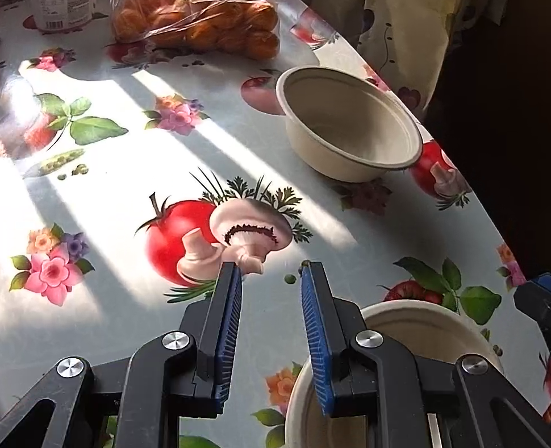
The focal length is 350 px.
<question>Measure point x=247, y=27 to point x=111, y=342, straight line. Give it in millimetres.</question>
<answer>342 millimetres</answer>
<question>How far is point x=146, y=214 away from point x=124, y=36, in millimetres?</question>
<answer>234 millimetres</answer>
<question>Tell me whether point x=259, y=286 is closer to the camera than point x=111, y=342. Answer yes or no.</question>
<answer>No</answer>
<question>If I drew a straight line from point x=151, y=120 to point x=257, y=17, how long would it be, in millimetres?</question>
<answer>177 millimetres</answer>
<question>Range to point x=151, y=120, in millimetres?</question>
<answer>281 millimetres</answer>
<question>closer to camera: point x=146, y=214 or point x=257, y=17?</question>
<answer>Point x=146, y=214</answer>
<question>Please tell me the depth of point x=124, y=36 as seen from the camera. Give it in millimetres.</question>
<answer>321 millimetres</answer>
